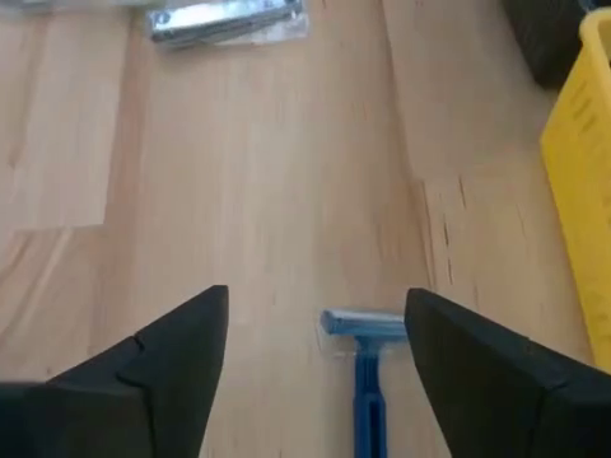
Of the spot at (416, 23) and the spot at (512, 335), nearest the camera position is the spot at (512, 335).
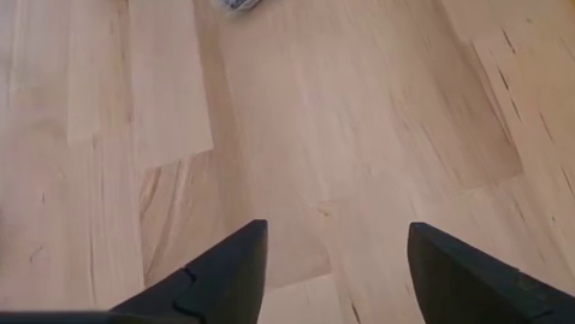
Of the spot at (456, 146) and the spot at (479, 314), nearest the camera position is the spot at (479, 314).
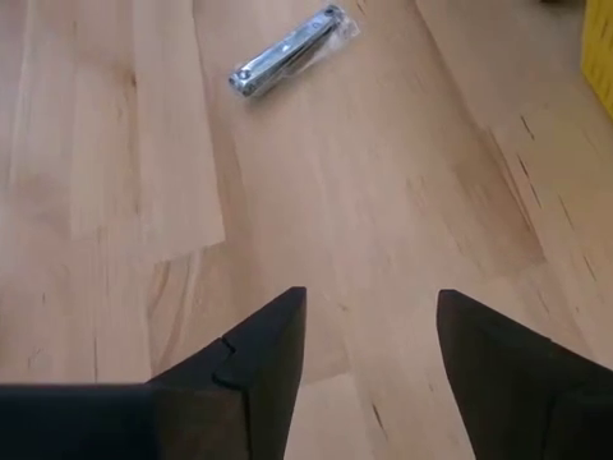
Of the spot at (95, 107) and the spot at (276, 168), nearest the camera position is the spot at (276, 168).
